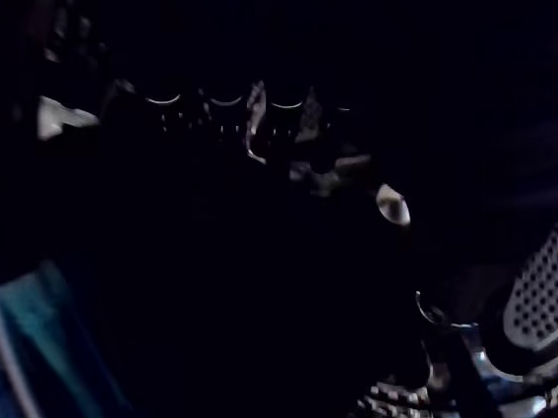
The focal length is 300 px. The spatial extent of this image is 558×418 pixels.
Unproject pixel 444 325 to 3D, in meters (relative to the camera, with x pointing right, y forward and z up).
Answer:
(0.044, 0.078, -0.031)

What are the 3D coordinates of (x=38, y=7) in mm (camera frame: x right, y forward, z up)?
(-56, 72, 47)

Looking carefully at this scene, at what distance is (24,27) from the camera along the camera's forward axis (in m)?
0.073

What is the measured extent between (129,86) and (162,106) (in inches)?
0.51

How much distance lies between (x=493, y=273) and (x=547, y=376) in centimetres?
3.0

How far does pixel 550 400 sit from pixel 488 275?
35 mm

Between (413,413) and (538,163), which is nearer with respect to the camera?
(538,163)

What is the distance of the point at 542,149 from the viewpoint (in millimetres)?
44

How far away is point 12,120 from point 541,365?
0.142 m

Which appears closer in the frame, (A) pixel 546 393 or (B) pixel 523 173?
(B) pixel 523 173

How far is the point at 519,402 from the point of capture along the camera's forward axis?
0.069 meters

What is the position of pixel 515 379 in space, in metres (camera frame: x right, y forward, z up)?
(0.059, 0.070, -0.042)

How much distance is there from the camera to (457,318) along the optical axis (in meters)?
0.077

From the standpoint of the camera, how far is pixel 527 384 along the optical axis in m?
0.070

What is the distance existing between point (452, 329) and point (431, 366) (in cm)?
1.1

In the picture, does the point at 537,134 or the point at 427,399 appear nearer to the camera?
the point at 537,134

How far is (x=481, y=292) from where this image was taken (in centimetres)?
7.4

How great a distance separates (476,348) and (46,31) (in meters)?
0.136

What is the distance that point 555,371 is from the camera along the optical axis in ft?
0.225

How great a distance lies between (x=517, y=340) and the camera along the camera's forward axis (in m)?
0.073

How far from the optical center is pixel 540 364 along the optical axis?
7.0 cm
